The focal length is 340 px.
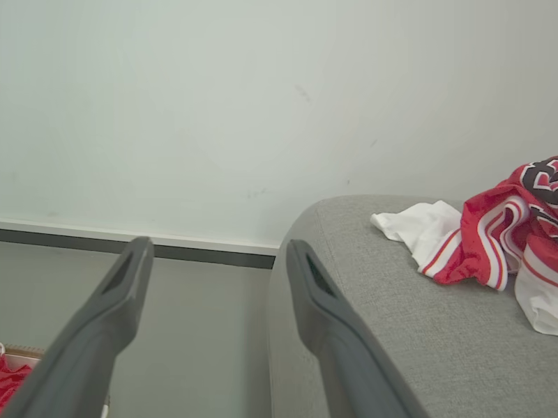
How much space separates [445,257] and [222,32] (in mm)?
521

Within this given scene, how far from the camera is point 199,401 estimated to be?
0.538 m

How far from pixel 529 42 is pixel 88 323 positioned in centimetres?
82.5

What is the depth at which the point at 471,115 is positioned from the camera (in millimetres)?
722

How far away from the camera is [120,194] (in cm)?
75.0

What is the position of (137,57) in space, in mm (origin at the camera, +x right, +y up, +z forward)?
(-266, 288, 621)

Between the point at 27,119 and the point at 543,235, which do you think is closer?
the point at 543,235

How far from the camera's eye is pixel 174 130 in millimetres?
692

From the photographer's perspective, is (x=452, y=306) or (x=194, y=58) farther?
(x=194, y=58)

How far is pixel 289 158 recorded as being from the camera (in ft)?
2.427

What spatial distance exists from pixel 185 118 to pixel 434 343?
58.4cm

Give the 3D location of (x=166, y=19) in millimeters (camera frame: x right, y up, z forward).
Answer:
(-201, 340, 598)

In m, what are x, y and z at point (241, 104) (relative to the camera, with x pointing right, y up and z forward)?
(-0.075, 0.206, 0.679)

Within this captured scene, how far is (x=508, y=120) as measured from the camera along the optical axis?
73.1 cm

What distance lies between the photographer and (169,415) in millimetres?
506

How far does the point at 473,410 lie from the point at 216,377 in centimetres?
45.2

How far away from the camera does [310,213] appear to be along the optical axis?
0.515 m

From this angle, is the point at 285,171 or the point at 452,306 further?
the point at 285,171

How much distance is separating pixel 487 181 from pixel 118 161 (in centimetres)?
79.1

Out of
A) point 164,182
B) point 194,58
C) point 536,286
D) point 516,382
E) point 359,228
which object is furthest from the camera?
point 164,182

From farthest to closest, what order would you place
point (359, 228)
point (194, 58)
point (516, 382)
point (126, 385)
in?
point (194, 58) → point (126, 385) → point (359, 228) → point (516, 382)

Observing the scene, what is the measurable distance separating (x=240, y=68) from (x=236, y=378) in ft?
1.871

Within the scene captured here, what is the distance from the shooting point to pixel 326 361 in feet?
0.261
